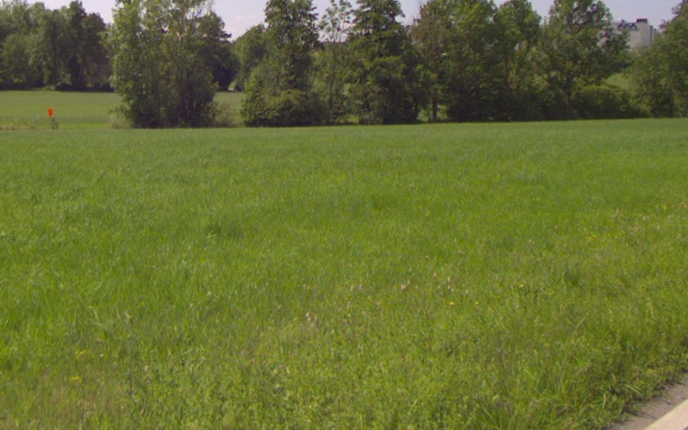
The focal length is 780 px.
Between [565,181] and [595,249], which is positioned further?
[565,181]

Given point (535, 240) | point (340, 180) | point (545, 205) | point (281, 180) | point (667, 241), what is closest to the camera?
point (667, 241)

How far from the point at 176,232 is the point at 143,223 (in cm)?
73

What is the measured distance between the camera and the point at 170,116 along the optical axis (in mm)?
72925

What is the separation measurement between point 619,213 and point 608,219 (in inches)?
21.6

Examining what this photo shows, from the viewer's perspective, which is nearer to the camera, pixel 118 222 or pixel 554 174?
pixel 118 222

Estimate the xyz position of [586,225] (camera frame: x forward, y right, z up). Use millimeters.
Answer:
(11461, 3113, -78)

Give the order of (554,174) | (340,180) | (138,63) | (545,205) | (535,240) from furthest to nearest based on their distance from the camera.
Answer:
1. (138,63)
2. (554,174)
3. (340,180)
4. (545,205)
5. (535,240)

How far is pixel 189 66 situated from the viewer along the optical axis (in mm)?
71575

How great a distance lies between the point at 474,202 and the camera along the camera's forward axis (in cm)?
1278

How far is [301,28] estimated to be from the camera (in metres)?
78.9

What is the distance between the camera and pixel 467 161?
2102cm

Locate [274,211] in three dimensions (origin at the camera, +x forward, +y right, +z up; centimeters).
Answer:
(1039, -91, 3)

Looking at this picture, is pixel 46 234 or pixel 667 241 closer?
pixel 46 234

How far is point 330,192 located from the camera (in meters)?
13.0

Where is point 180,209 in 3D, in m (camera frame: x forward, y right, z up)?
(10.70, -2.23, 0.04)

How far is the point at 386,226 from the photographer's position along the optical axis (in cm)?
1021

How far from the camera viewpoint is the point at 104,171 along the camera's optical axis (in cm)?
1491

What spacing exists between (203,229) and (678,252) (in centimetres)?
470

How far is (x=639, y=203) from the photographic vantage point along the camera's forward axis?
43.7ft

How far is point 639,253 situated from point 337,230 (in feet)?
10.7

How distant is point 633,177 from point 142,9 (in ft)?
185

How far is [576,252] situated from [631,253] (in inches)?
31.8
